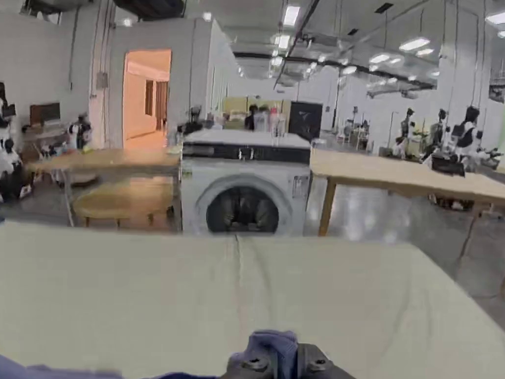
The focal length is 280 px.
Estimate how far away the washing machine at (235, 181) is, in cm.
127.4
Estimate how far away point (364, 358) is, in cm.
45.7
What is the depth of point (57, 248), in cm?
68.2
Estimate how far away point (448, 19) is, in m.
4.511
